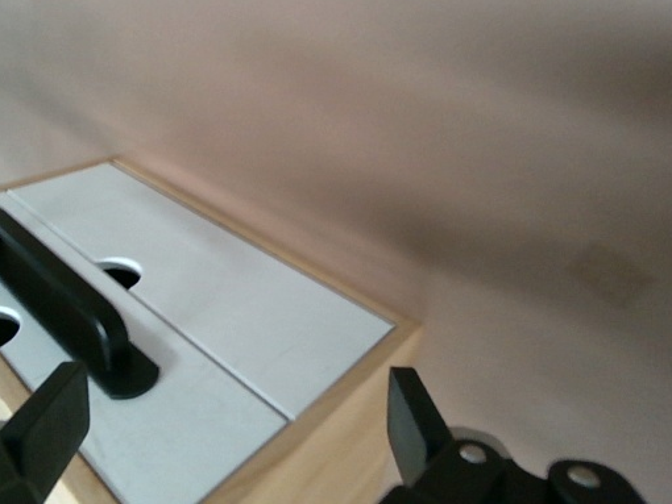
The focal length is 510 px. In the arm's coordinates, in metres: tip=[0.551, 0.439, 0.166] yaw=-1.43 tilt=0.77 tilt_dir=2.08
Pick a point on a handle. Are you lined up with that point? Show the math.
Handle: at (69, 307)
Where the gripper would land if lowered vertically: (453, 216)
Error right in the image ≈ -0.155 m
Error up in the image ≈ -0.050 m
Image right, in the arm's axes = (cos(yaw), sin(yaw)) = (cos(-1.43), sin(-1.43)) = (0.140, -0.990)
Image up, in the arm's axes = (-sin(yaw), cos(yaw)) = (0.990, 0.140)
Move = error right × image right + error up × image up = -0.155 × (0.140, -0.990) + (-0.050) × (0.990, 0.140) = (-0.071, 0.146) m
New position = tip + move = (0.551, 0.439) + (-0.071, 0.146) = (0.480, 0.585) m
Length of the move = √((-0.071)² + 0.146²) = 0.162 m
Lined up (within 0.02 m)? 0.162 ≥ 0.02, so no
